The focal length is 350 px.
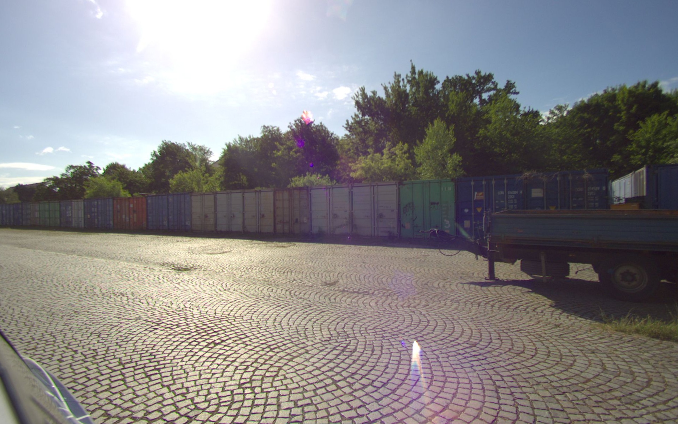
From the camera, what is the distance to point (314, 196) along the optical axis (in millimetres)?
17969

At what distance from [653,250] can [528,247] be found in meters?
1.91

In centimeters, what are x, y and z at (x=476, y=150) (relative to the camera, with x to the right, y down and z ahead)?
(1528, -629, 3783)

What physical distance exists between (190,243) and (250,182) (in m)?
35.3

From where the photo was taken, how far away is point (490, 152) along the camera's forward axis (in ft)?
117

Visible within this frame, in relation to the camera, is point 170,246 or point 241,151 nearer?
point 170,246

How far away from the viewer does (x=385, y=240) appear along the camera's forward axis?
15.0 m

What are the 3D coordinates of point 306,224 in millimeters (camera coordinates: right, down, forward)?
(-1416, 698, 18238)

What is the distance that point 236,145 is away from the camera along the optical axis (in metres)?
54.4

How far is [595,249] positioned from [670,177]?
303 inches

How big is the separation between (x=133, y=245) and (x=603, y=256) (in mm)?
17390

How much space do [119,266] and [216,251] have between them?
3854 mm

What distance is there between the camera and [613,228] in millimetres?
5510

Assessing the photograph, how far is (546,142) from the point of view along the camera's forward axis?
34.4 metres

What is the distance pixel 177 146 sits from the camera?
6178cm

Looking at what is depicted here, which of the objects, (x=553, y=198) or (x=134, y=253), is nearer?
(x=553, y=198)

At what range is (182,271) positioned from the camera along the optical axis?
32.5 ft

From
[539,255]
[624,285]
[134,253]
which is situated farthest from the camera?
[134,253]

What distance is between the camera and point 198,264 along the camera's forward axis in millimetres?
10808

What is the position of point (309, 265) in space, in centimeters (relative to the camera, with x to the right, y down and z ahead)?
(-68, 147, 972)

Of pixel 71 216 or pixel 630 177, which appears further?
pixel 71 216

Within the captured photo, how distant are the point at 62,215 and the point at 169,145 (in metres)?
28.5

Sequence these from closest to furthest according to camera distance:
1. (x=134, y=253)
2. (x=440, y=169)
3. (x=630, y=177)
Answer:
(x=134, y=253), (x=630, y=177), (x=440, y=169)
